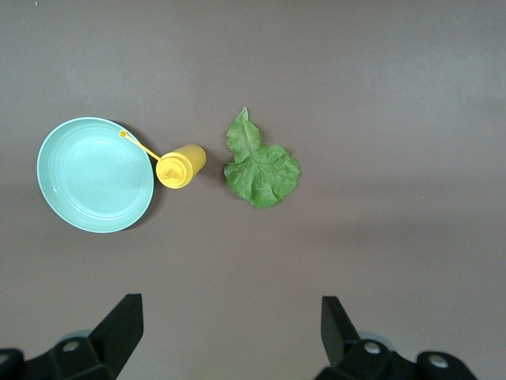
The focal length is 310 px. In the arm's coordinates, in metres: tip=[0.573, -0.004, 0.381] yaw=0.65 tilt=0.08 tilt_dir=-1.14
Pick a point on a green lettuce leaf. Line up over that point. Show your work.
Green lettuce leaf: at (261, 170)
Where the gripper would land: (250, 184)
Gap right in the image ≈ 0.020 m
Gap up in the image ≈ 0.024 m
Image right, in the arm's axes = (cos(yaw), sin(yaw)) = (cos(0.65), sin(0.65)) = (0.796, 0.605)
Image up, in the arm's axes = (-sin(yaw), cos(yaw)) = (-0.605, 0.796)
Move = gap right × image right + gap up × image up = 0.020 × (0.796, 0.605) + 0.024 × (-0.605, 0.796) = (0.001, 0.031) m
New position = tip + move = (0.573, -0.004) + (0.001, 0.031) = (0.574, 0.027) m
Distance to move = √(0.001² + 0.031²) = 0.031 m
Lined up already (within 0.02 m)? 0.031 ≥ 0.02, so no
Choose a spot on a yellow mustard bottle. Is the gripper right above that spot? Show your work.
Yellow mustard bottle: at (181, 167)
Where the gripper would land: (250, 184)
Gap right in the image ≈ -0.081 m
Gap up in the image ≈ 0.047 m
Image right, in the arm's axes = (cos(yaw), sin(yaw)) = (cos(0.65), sin(0.65)) = (0.796, 0.605)
Image up, in the arm's axes = (-sin(yaw), cos(yaw)) = (-0.605, 0.796)
Move = gap right × image right + gap up × image up = -0.081 × (0.796, 0.605) + 0.047 × (-0.605, 0.796) = (-0.093, -0.012) m
New position = tip + move = (0.573, -0.004) + (-0.093, -0.012) = (0.480, -0.016) m
Distance to move = √((-0.093)² + (-0.012)²) = 0.094 m
Lined up (within 0.02 m)? 0.094 ≥ 0.02, so no
